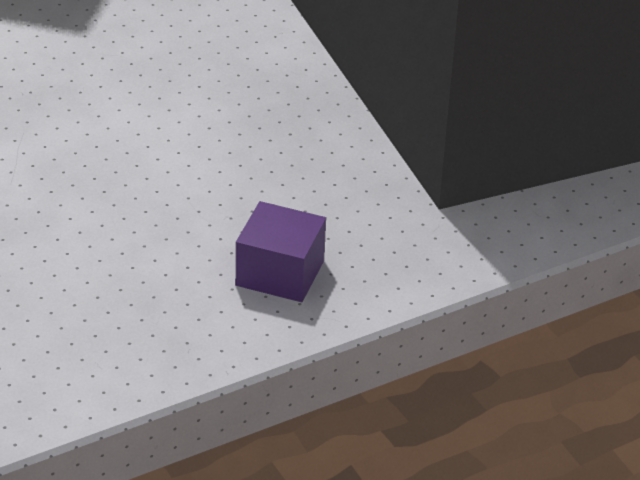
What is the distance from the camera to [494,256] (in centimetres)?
77.8

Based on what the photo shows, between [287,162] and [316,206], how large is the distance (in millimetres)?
31

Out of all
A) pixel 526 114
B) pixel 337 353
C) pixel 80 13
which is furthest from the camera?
pixel 80 13

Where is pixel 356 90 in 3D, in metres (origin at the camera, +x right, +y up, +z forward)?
(0.016, 0.066, 0.858)

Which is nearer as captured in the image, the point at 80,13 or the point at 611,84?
the point at 611,84

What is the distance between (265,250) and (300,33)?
18.0 centimetres

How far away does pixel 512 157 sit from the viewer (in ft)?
2.615

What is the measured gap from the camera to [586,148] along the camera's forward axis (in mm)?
811

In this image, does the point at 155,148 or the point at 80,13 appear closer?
the point at 155,148

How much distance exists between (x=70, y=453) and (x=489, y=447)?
0.921 m

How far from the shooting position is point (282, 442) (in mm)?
1578

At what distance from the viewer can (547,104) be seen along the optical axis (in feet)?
2.578

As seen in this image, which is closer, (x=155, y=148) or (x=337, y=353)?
(x=337, y=353)

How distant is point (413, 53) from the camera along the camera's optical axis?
787 millimetres

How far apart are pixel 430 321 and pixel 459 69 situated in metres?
0.098

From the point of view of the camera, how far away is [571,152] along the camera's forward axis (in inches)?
31.84

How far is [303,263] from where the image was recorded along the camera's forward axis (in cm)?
74.0

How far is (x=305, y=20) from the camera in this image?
901 millimetres

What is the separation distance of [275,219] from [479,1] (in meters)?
0.114

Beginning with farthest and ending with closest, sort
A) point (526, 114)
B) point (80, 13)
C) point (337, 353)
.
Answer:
point (80, 13) > point (526, 114) > point (337, 353)

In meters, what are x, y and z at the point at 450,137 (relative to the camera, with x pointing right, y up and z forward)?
(0.052, 0.041, 0.776)

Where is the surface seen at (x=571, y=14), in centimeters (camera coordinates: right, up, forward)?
(9.8, 8.8, 76.0)

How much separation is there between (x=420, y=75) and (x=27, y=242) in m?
0.170
